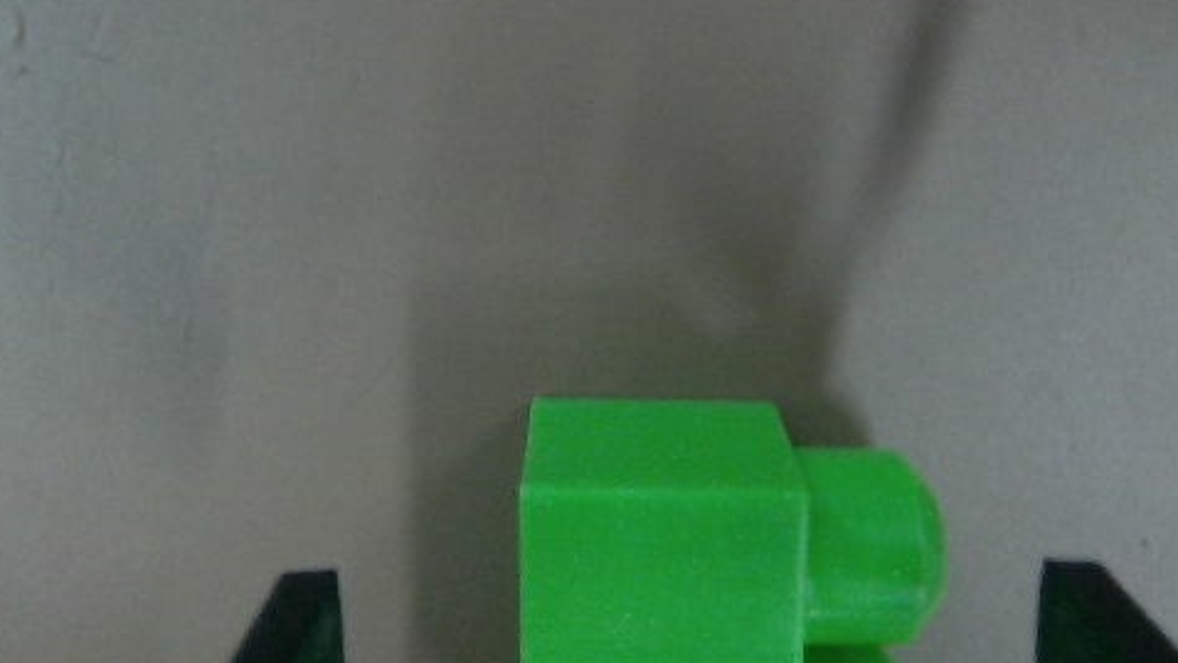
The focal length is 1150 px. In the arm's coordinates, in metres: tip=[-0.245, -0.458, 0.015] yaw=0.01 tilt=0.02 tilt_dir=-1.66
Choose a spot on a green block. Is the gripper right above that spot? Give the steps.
Green block: pixel (696, 548)
Where the gripper would land: (683, 592)
Offset right in the picture: about 0.001 m
Offset up in the picture: about 0.012 m
Picture right, in the arm's axes = (cos(yaw), sin(yaw)) = (cos(0.01), sin(0.01)) = (1.000, 0.010)
Picture up, in the arm's axes = (-sin(yaw), cos(yaw)) = (-0.010, 1.000)
Move = offset right * picture right + offset up * picture up = 0.001 * (1.000, 0.010) + 0.012 * (-0.010, 1.000) = (0.001, 0.012) m
New position = tip + move = (-0.245, -0.458) + (0.001, 0.012) = (-0.244, -0.446) m
Length of the move = sqrt(0.001^2 + 0.012^2) = 0.012 m
Lined up (within 0.02 m)? 0.012 < 0.02, so yes
